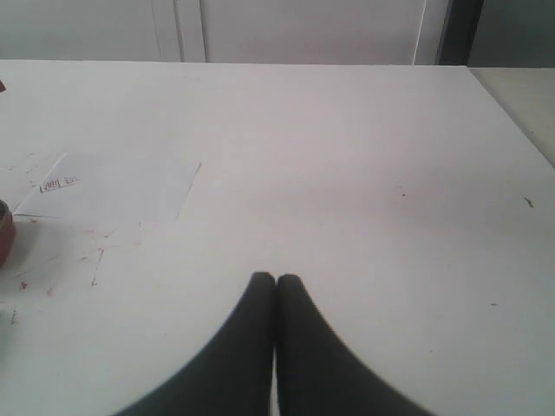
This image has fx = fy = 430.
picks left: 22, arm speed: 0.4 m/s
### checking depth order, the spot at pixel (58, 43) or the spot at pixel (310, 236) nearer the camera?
The spot at pixel (310, 236)

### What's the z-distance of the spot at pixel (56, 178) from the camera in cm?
Approximately 46.6 cm

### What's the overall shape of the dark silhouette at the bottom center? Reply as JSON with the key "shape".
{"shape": "triangular, with a narrow split top"}

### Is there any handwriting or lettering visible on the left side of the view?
Yes, there's some dark lettering on the left side.

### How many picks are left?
There are 22 picks left.

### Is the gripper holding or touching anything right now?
No, nothing can be seen held or touched by the gripper.

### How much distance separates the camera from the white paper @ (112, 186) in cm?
Approximately 45.2 cm

